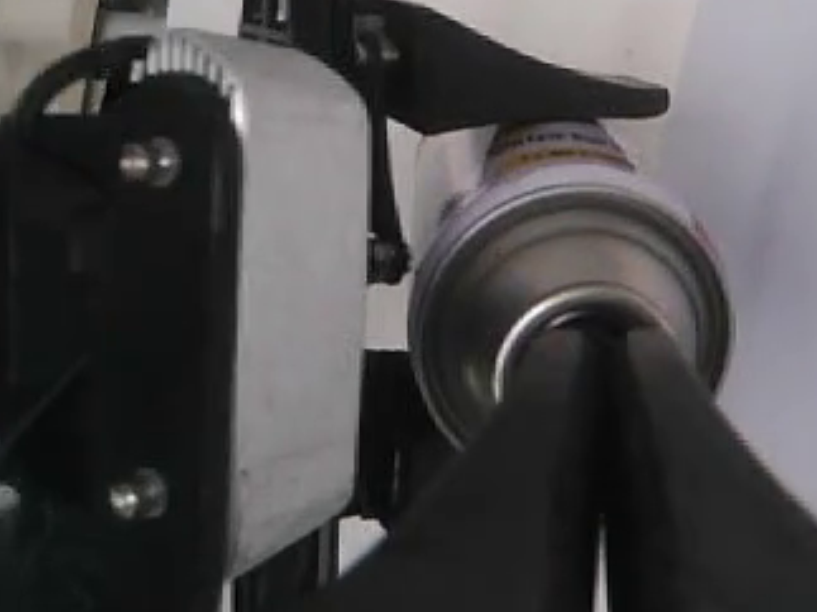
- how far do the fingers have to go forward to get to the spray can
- approximately 11.4 cm
